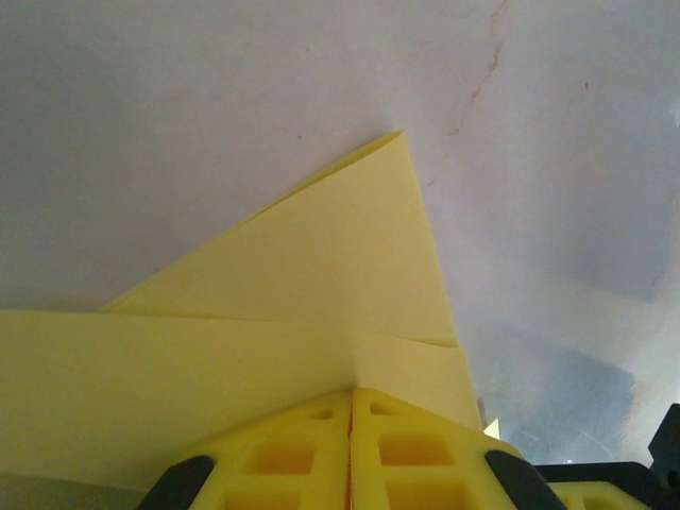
I want to know the distance between the gripper fingertips and the paper plane at (320,267).
(A) 2.7 in (B) 1.4 in
B
